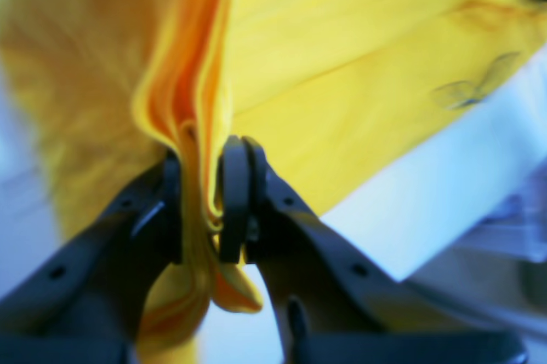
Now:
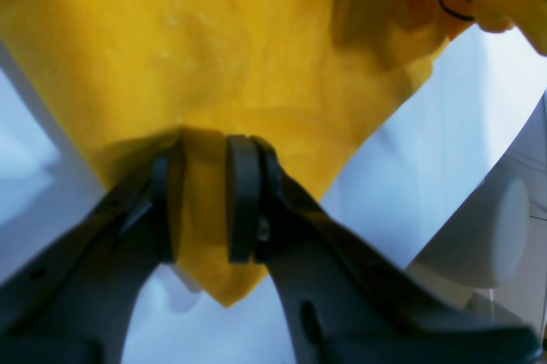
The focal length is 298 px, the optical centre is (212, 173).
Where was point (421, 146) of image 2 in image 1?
[452, 135]
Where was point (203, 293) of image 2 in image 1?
hidden
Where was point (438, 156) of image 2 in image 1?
[471, 144]
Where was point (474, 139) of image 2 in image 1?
[510, 130]
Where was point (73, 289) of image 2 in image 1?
on the gripper
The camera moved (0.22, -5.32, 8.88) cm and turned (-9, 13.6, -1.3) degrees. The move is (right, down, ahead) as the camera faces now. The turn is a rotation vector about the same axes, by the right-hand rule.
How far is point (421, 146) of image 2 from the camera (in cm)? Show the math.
Same point in image 1: (452, 135)
Lens distortion: small
Corrected for the turn = (452, 135) rotated by (9, -13.6, 1.3) degrees = (358, 99)
Disparity in x = 358 - 421 = -63 px
Pixels from centre = 358 - 212 = 146 px
Depth = (focal length · move right - pixels from centre · move ahead) / disparity = (298 · 0.22 - 146 · 8.88) / (-63) = (65.56 - 1296.48) / (-63) = -1230.92 / (-63) = 19.5 cm
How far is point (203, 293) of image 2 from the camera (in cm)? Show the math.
Same point in image 1: hidden, so can't triangulate
Depth ≈ 13.4 cm
